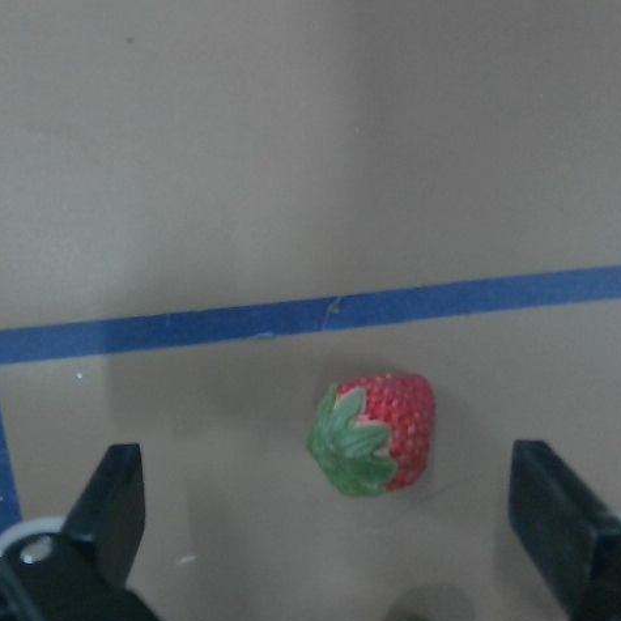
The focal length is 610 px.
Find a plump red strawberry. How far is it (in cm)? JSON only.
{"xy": [373, 424], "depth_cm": 15.3}
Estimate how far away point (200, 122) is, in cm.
15.5
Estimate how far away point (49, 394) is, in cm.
17.0
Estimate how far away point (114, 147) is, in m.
0.155
